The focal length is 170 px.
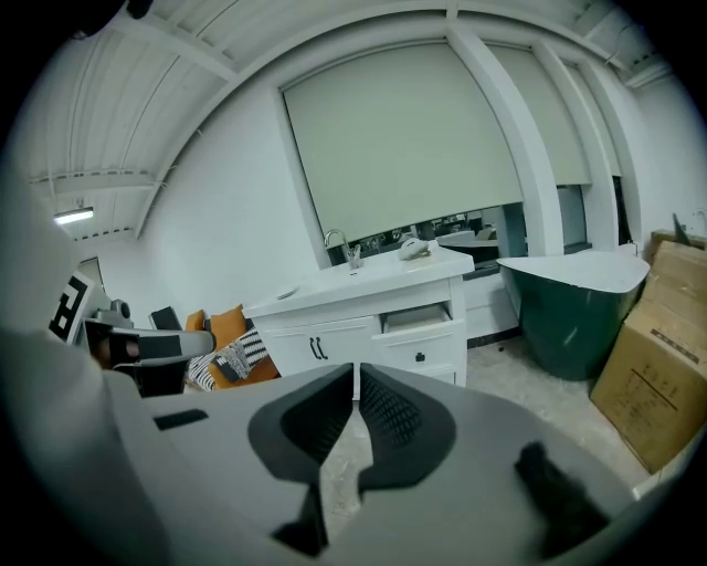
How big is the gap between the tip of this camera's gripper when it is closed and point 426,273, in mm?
475

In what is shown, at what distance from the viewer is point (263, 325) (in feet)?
2.605

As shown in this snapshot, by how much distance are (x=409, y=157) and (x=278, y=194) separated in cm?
96.6

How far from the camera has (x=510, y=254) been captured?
1.227m

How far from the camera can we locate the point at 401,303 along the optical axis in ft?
1.964

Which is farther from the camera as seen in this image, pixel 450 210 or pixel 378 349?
pixel 450 210

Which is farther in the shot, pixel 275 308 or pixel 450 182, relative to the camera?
pixel 450 182

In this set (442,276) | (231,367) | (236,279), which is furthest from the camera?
(236,279)

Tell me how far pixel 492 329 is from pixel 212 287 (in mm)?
2664

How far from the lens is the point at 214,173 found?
3.758ft

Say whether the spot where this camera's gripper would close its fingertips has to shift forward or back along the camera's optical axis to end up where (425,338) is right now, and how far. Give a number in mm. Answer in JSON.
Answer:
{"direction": "forward", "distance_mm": 378}

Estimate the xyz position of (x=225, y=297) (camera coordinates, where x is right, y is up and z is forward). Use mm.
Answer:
(-1377, -157, 1507)

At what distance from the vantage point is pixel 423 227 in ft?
3.724

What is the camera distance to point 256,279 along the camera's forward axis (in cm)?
131.7

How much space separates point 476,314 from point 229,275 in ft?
6.991

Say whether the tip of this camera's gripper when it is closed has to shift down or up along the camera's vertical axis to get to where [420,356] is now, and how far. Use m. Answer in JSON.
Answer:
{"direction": "down", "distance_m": 0.190}

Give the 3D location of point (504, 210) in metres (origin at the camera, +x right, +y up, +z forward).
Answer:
(1.340, 0.656, 1.142)

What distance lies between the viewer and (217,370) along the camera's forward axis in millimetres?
795

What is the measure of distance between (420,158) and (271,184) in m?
1.092

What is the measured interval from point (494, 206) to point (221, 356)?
6.936ft

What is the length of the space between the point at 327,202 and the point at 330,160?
33.4cm

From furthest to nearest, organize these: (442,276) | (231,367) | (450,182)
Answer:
1. (450,182)
2. (231,367)
3. (442,276)

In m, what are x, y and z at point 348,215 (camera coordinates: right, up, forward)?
(-0.055, 0.511, 1.199)

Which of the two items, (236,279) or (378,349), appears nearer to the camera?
(378,349)

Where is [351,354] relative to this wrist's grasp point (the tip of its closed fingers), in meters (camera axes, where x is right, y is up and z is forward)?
(-0.011, -0.269, 0.614)

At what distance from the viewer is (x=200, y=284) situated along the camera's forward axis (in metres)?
1.594

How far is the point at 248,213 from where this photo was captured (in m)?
1.168
